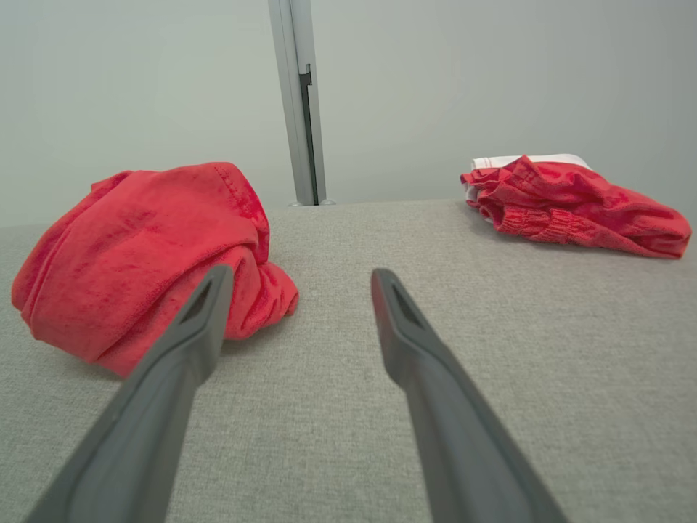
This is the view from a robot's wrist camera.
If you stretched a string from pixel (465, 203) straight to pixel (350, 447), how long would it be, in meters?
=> 0.32
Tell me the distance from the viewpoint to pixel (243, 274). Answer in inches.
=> 8
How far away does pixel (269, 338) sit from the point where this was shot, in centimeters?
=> 24
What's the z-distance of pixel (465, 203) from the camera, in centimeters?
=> 42
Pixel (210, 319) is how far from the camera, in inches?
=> 3
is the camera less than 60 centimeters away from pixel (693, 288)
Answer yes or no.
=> yes
